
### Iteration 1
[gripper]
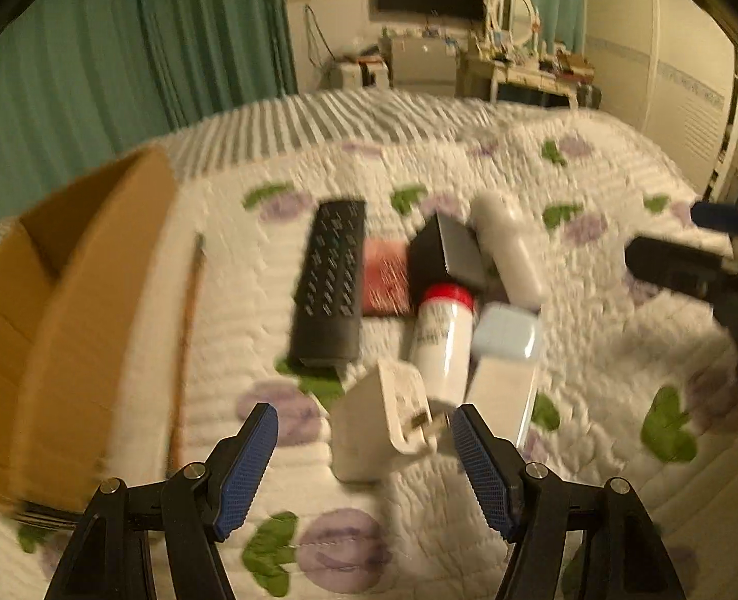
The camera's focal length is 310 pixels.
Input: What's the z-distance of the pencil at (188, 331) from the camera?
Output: ~0.191 m.
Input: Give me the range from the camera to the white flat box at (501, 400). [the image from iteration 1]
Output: ~0.154 m.
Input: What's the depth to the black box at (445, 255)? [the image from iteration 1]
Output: ~0.200 m.

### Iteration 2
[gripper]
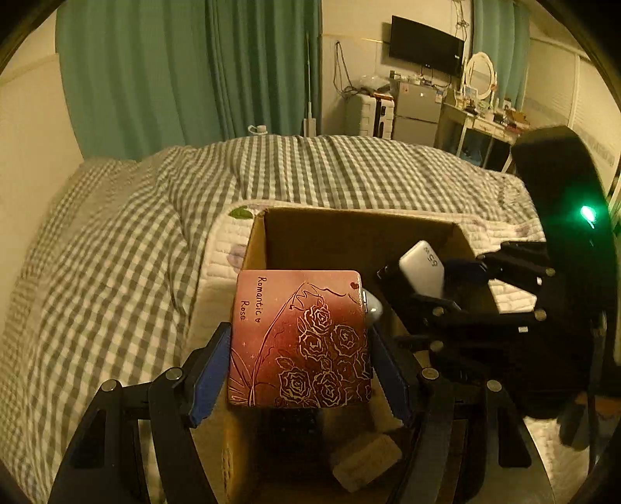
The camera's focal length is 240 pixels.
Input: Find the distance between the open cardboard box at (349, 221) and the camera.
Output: ~0.193 m.
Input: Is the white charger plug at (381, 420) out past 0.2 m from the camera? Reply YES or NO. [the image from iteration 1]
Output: NO.
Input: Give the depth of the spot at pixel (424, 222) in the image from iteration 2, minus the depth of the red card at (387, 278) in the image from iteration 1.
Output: -0.045 m.
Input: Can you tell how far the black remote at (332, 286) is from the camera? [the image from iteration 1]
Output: ~0.202 m.
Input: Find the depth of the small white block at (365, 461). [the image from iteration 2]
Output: ~0.121 m.
